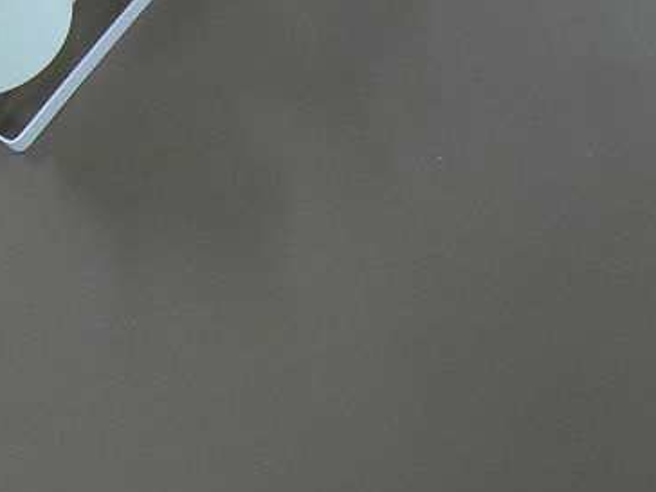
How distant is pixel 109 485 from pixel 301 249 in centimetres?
14.3

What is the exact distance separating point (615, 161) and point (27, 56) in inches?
11.73

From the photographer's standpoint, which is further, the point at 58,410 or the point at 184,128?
the point at 184,128

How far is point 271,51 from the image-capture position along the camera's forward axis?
17.75 inches

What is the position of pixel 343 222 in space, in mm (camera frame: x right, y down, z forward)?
(8, -12, 435)

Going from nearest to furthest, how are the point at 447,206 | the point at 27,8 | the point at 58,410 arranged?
the point at 27,8 → the point at 58,410 → the point at 447,206

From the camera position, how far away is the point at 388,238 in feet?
1.426

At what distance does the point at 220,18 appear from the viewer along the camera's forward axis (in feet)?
1.485

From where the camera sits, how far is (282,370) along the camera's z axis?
0.421 metres

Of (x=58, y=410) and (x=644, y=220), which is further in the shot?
(x=644, y=220)

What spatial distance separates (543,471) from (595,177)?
157 mm

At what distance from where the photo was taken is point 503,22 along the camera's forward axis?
1.510 feet

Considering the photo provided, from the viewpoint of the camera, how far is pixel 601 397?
1.392 ft

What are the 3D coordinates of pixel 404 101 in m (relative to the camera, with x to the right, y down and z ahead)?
(0.041, -0.078, 0.449)

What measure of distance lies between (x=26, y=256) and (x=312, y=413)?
16.0 cm

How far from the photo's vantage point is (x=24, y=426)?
1.349 ft

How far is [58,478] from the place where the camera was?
1.337 feet

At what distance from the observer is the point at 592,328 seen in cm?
43.1

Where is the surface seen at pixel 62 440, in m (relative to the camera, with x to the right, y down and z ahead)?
(-0.124, 0.091, 0.410)

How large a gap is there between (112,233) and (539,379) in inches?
8.97

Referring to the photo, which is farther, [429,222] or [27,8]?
[429,222]

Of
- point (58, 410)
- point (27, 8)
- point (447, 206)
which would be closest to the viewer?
point (27, 8)

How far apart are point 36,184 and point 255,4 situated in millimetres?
147
